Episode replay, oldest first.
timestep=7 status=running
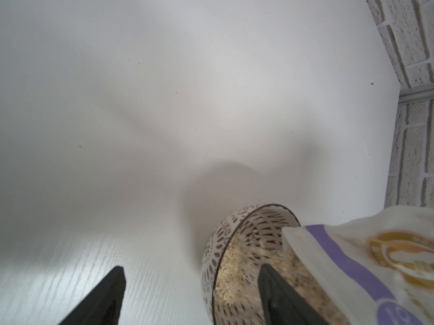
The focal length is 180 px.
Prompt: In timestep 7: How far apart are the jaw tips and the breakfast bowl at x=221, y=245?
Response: about 3.9 cm

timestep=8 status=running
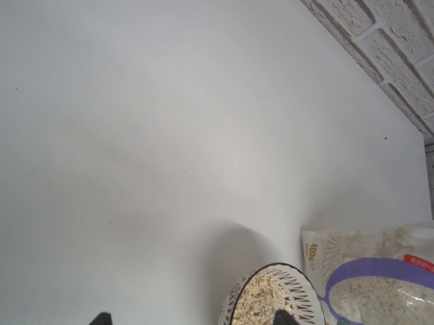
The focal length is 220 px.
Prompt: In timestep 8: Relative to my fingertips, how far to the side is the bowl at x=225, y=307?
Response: 2.4 cm right

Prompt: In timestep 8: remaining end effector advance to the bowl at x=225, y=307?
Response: about 5.9 cm

